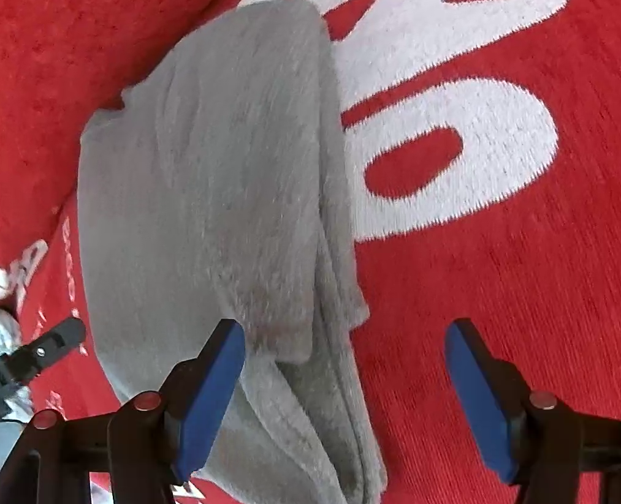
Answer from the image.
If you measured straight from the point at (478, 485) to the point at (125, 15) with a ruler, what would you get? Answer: 13.6 inches
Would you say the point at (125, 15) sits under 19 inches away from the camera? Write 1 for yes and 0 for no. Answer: 1
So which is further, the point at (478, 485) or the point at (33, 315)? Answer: The point at (33, 315)
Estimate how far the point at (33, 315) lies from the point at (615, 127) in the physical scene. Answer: 33.1 inches
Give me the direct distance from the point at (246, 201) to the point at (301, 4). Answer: 3.8 inches
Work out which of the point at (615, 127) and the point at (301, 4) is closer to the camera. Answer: The point at (615, 127)
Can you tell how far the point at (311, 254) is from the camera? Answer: 5.5 inches
